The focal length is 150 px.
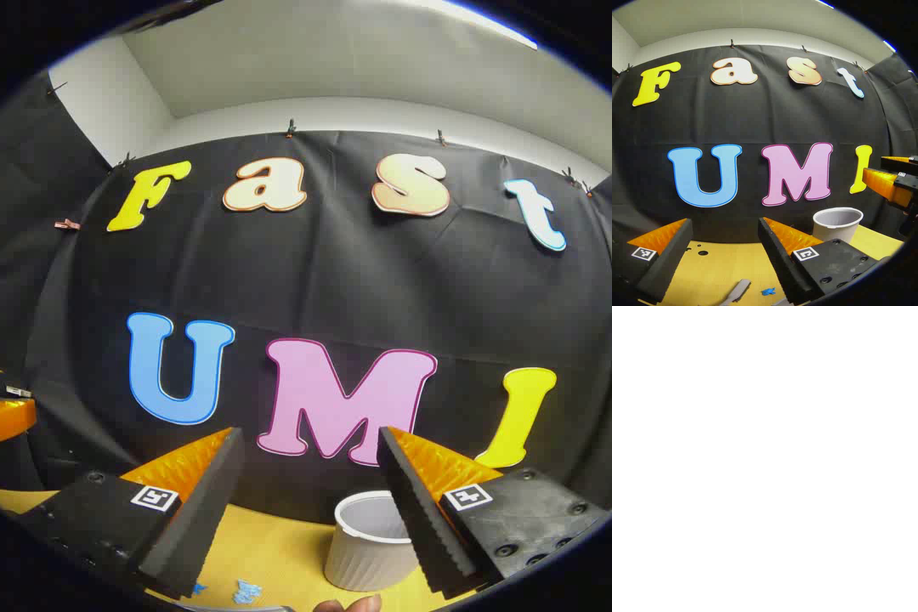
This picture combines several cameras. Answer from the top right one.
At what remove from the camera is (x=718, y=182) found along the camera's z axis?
22.50 inches

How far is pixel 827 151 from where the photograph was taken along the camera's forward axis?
0.681 m

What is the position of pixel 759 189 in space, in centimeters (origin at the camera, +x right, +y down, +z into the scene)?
(-2.0, 18.5, 61.7)

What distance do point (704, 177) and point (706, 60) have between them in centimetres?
72.0

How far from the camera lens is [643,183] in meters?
0.486

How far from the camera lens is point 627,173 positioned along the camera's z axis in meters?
0.460

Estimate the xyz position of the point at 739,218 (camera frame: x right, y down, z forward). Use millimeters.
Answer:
(-103, 354, 598)

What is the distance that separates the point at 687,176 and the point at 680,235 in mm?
525

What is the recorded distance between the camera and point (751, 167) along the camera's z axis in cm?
60.8

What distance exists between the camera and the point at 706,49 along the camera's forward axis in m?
0.586

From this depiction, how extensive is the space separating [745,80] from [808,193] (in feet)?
2.238

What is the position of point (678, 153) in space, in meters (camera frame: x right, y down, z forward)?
(-0.369, -0.001, 0.530)

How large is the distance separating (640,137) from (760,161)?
1.972ft

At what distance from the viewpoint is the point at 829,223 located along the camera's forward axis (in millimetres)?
604

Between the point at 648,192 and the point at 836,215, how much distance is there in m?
0.965

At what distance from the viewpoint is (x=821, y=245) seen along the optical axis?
0.076 m

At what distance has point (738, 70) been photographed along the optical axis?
0.600 m

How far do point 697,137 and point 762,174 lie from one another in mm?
334
